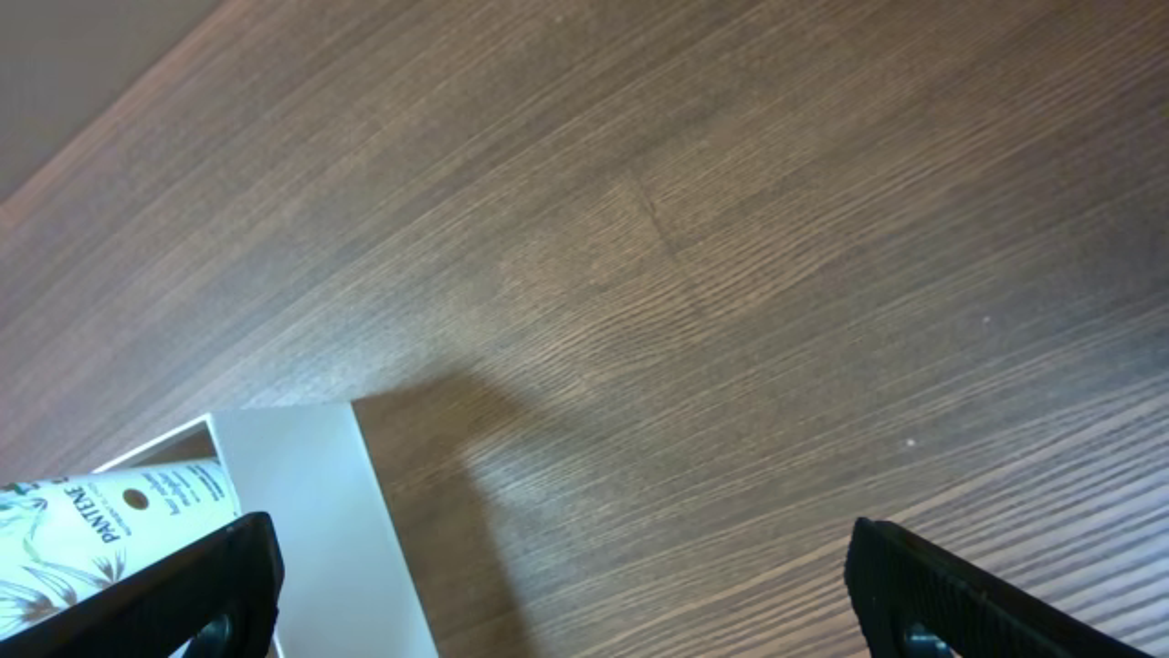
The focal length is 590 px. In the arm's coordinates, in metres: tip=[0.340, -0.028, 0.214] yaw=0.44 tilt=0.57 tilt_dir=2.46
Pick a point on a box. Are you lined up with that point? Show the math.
Box: at (289, 450)
Going straight down, the gripper lands at: (696, 429)
Offset right in the image ≈ -0.208 m
Offset up in the image ≈ -0.014 m
Image right, in the arm's axes = (cos(yaw), sin(yaw)) = (cos(0.44), sin(0.44)) = (0.905, 0.426)
Image up, in the arm's axes = (-sin(yaw), cos(yaw)) = (-0.426, 0.905)
Move = offset right · image right + offset up · image up = -0.208 · (0.905, 0.426) + (-0.014) · (-0.426, 0.905) = (-0.182, -0.101) m
Target = tip + move = (0.340, -0.028) + (-0.182, -0.101) = (0.158, -0.129) m
Distance to move = √((-0.182)² + (-0.101)²) = 0.208 m
Lined up (within 0.02 m)? 0.208 ≥ 0.02, so no
